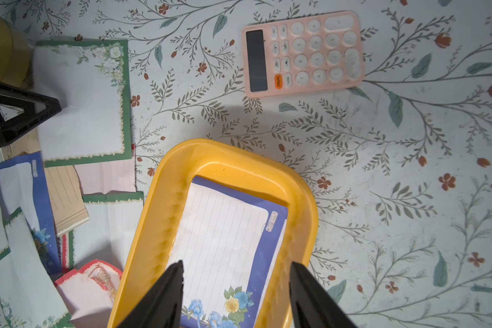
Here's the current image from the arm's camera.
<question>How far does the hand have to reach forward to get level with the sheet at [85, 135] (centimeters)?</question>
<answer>Counting only the direction the gripper points, the sheet at [85, 135] is ahead of the jaw tips by 20.9 cm.</answer>
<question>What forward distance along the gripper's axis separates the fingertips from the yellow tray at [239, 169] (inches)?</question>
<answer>For the fingertips to be even with the yellow tray at [239, 169], the arm must advance 5.9 in.</answer>
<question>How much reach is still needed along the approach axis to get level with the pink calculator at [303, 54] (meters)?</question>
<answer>To be level with the pink calculator at [303, 54], the gripper must still advance 0.199 m.</answer>
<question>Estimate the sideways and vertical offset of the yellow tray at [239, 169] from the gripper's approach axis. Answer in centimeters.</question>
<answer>In the gripper's own frame, pointing the fingers straight at the yellow tray at [239, 169] calls for a shift of 0.1 cm to the left and 2.3 cm down.</answer>
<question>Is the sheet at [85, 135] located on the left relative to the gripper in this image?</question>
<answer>Yes.</answer>
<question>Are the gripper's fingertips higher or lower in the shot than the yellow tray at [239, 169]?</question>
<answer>The gripper's fingertips are lower in the shot.</answer>
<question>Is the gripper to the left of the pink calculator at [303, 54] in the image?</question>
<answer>Yes.</answer>
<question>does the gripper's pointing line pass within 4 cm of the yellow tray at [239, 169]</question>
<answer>Yes.</answer>
